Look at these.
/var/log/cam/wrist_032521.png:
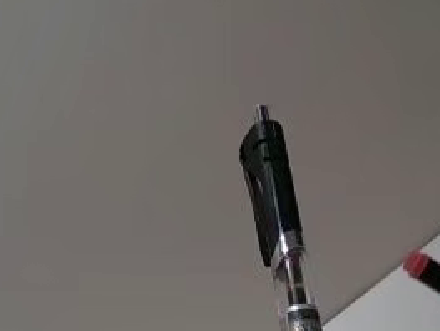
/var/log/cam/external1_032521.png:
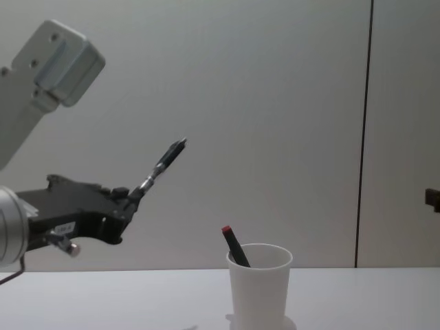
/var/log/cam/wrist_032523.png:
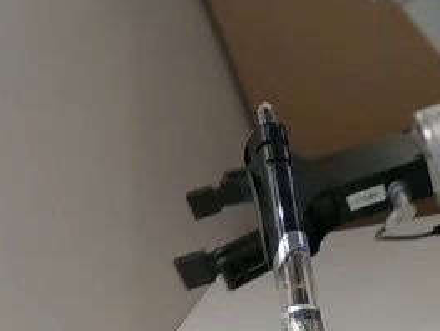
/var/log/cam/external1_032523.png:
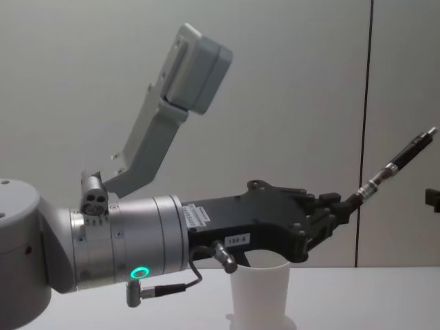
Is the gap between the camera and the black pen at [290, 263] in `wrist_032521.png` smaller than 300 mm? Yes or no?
yes
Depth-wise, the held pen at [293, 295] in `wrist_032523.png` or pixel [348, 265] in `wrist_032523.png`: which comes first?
the held pen at [293, 295] in `wrist_032523.png`
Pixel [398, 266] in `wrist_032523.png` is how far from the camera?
690 mm
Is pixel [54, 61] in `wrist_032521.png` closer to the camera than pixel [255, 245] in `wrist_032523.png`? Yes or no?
no
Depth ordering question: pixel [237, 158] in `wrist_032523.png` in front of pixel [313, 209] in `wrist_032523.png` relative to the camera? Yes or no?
no
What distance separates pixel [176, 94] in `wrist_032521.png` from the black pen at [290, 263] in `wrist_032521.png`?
305 mm
